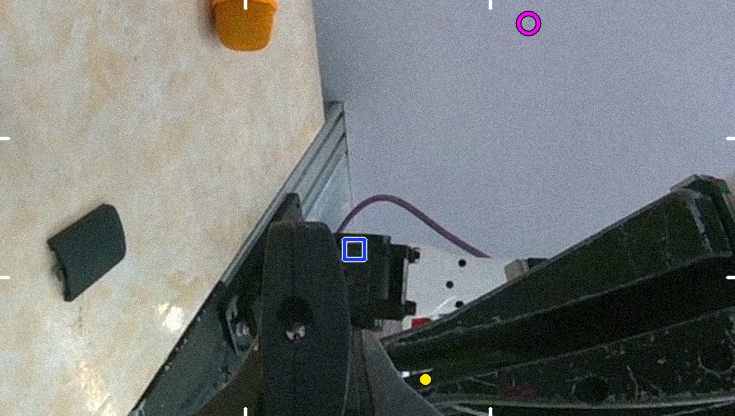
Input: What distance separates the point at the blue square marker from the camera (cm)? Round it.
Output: 55 cm
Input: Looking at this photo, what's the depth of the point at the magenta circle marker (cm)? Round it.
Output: 74 cm
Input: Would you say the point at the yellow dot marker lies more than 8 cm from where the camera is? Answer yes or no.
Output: yes
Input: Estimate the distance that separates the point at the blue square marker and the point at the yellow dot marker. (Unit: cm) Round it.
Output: 36 cm
